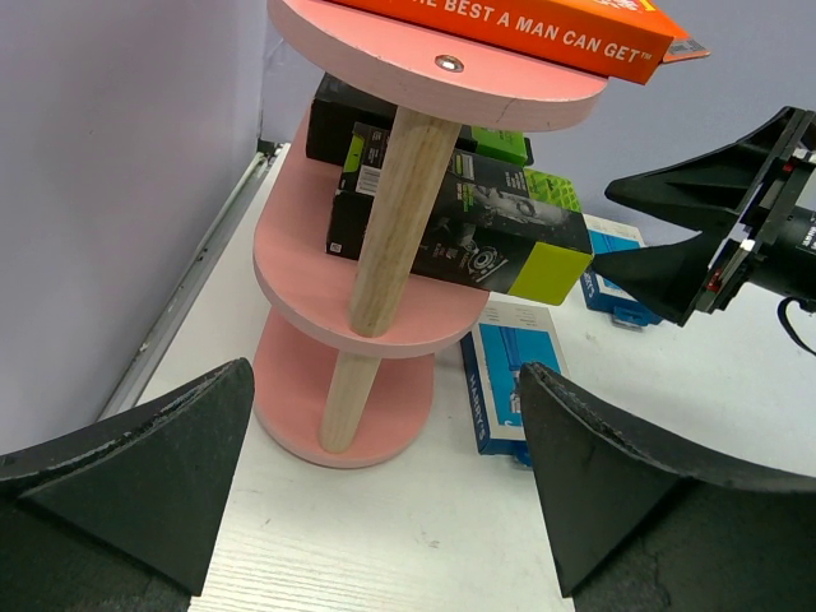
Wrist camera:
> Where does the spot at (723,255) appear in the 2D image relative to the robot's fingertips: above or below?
above
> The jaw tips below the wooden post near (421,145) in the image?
yes
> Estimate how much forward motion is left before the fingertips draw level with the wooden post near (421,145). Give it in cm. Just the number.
11.5
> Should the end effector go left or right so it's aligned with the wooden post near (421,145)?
right
